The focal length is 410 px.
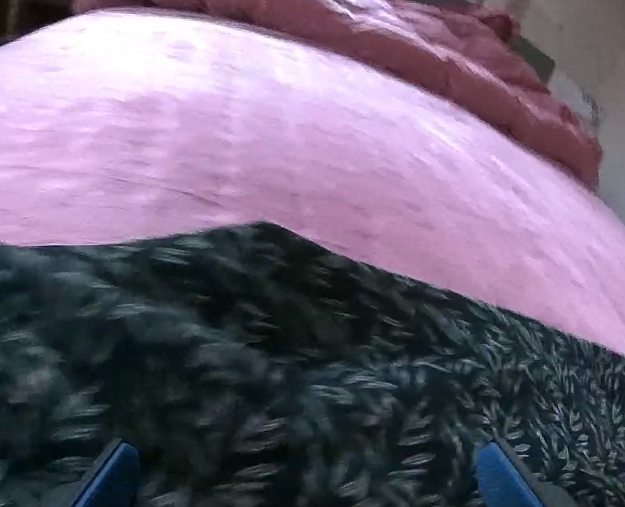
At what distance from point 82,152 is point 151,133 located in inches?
2.36

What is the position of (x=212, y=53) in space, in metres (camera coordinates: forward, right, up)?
(0.544, -0.141, 0.299)

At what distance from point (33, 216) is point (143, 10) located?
85.2 centimetres

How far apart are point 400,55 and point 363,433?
1119 mm

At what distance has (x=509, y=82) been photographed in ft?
4.719

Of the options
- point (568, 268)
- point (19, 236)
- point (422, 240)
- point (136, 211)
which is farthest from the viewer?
point (568, 268)

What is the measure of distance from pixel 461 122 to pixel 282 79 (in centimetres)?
49.1

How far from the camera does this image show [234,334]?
0.520 feet

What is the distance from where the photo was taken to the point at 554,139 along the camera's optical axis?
4.170 feet

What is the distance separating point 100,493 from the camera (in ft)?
0.243

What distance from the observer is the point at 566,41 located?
1939mm

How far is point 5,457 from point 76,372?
38 mm

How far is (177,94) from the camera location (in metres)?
0.370

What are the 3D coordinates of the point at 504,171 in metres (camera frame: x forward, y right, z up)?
(0.645, 0.324, 0.152)

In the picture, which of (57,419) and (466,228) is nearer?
(57,419)

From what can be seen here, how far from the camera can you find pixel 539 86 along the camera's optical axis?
1514 millimetres

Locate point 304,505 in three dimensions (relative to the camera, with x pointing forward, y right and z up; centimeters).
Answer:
(11.4, -0.2, -8.0)

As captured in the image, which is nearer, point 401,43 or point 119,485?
point 119,485

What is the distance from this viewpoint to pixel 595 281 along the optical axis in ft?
1.417

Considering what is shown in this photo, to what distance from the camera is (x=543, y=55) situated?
1917 mm

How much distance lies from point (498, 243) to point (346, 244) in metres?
0.190

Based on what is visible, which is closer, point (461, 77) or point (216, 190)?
point (216, 190)

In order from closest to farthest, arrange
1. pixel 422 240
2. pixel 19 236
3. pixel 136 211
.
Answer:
pixel 19 236 < pixel 136 211 < pixel 422 240
